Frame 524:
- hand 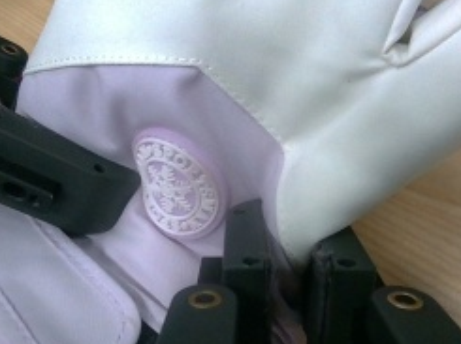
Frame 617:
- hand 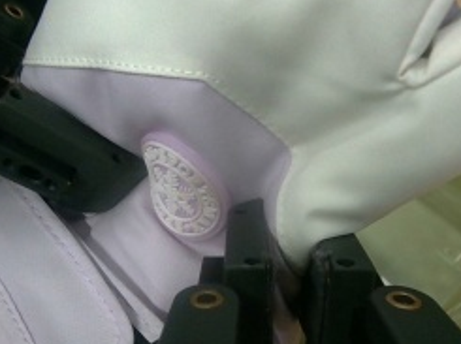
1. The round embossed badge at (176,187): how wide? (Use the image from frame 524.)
I'd say 1.9 centimetres.
